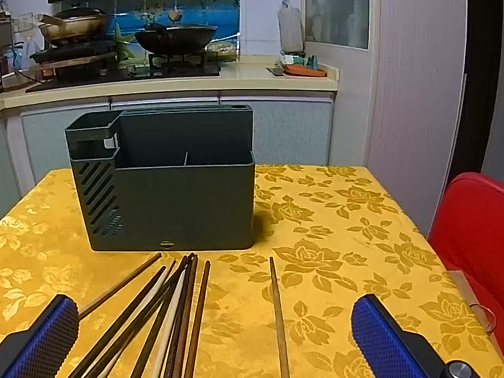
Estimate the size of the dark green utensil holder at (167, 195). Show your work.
Actual span ≈ 20.7 cm
Edge pixels: (75, 183), (254, 175)
Span in pixels = √((254 - 75)² + (183 - 175)²) = 179 px
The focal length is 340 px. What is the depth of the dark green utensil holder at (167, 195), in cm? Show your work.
Distance from the camera = focal length · actual span / span in pixels = 340 · 20.7 / 179 = 39.3 cm
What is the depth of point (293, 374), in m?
0.26
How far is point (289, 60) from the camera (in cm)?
135.5
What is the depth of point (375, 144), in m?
0.84
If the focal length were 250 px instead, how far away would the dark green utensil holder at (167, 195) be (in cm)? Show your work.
Distance from the camera = focal length · actual span / span in pixels = 250 · 20.7 / 179 = 28.9 cm
